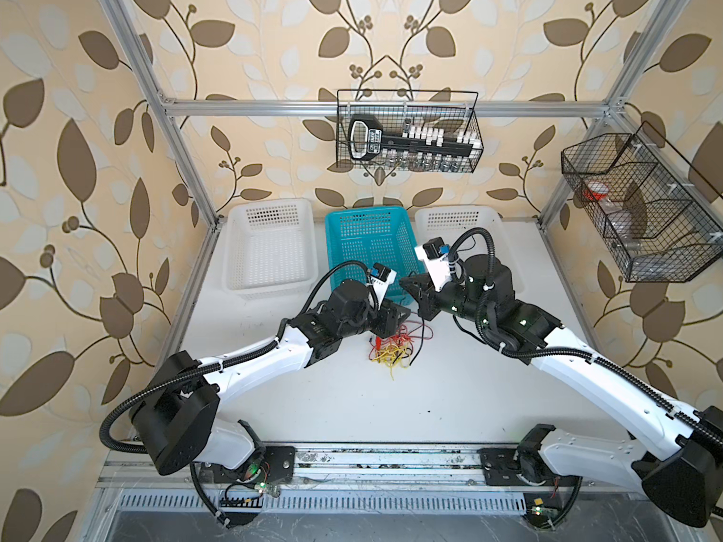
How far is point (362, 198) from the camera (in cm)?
118.4
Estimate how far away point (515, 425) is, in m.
0.81
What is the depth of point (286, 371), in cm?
55.7
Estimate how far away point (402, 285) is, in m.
0.72
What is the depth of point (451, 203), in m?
1.20
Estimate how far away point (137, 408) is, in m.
0.45
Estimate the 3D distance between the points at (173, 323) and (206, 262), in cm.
21.5
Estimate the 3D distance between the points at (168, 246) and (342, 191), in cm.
55.8
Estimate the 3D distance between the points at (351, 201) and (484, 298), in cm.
73.5
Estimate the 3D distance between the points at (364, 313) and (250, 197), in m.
0.74
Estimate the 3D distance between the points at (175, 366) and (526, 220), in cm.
116.8
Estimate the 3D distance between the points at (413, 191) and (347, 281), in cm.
62.4
